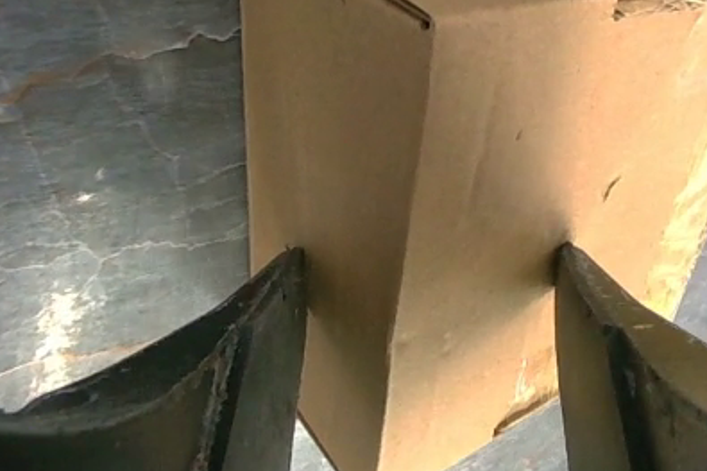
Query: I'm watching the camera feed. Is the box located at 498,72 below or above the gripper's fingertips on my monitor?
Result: Above.
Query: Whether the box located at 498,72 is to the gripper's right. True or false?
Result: True.
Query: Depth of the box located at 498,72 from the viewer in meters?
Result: Approximately 0.098 meters.
